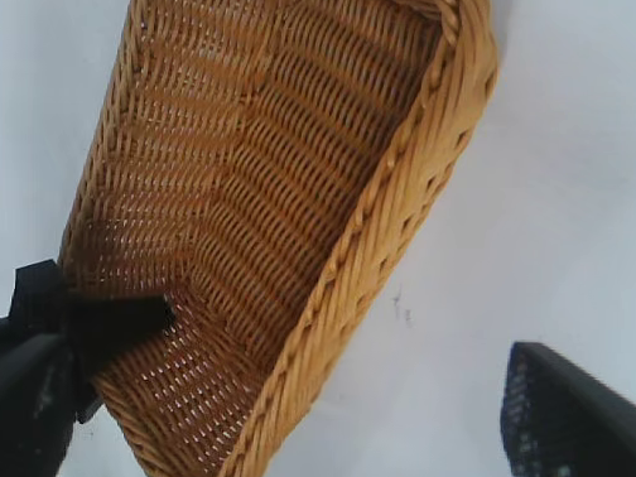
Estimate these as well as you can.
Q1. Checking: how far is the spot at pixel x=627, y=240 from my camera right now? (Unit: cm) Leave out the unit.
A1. 25.7

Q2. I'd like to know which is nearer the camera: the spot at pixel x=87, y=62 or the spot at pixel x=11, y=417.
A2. spot at pixel x=11, y=417

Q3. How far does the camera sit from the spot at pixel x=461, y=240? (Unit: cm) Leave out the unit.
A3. 30.2

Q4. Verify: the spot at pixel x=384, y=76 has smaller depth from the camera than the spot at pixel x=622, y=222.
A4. no

